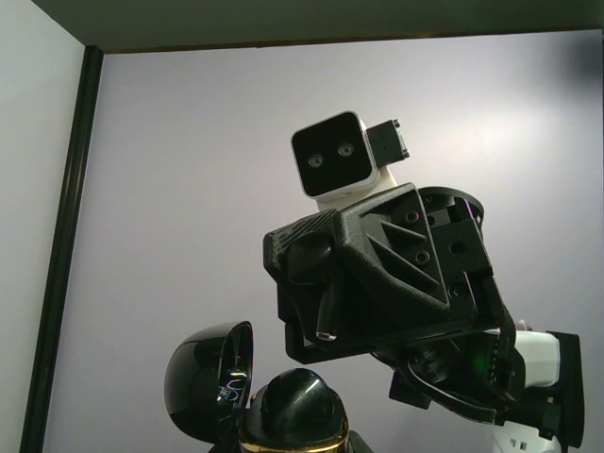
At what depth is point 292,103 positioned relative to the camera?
80.9 cm

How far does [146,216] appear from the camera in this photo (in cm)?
83.3

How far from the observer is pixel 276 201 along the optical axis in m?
0.785

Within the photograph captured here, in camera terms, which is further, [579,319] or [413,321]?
[579,319]

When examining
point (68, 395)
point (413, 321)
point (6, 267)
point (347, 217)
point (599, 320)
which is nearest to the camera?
point (347, 217)

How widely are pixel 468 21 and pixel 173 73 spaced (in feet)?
1.944

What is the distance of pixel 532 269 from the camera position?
68.1 centimetres

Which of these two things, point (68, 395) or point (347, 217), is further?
point (68, 395)

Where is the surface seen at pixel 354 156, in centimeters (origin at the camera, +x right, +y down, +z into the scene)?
(2.8, -3.8, 22.2)

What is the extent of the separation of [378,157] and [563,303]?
23.59 inches

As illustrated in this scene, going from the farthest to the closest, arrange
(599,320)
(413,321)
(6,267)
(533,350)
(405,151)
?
(6,267)
(599,320)
(533,350)
(405,151)
(413,321)

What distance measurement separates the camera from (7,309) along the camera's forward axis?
28.80 inches

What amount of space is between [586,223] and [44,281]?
100.4 centimetres

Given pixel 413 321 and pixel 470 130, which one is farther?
pixel 470 130

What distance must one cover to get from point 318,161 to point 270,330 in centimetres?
57.5

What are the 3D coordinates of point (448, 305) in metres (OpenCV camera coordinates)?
(0.057, 0.031, 0.162)

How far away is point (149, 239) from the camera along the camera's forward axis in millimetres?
824

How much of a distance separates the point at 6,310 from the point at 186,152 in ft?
1.460

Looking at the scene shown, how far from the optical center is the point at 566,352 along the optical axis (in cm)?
44.2

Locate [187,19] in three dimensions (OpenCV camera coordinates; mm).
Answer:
(-226, -407, 800)

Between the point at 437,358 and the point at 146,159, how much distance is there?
76.5 centimetres

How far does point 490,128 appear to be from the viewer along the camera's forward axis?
72.8cm

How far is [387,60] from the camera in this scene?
78.6 centimetres
